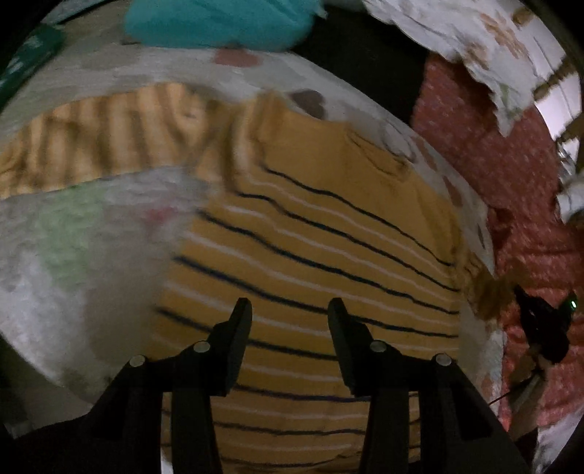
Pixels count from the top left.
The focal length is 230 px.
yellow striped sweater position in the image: (x=310, y=255)
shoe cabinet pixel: Not visible.
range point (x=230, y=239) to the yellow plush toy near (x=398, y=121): No yellow plush toy in view.
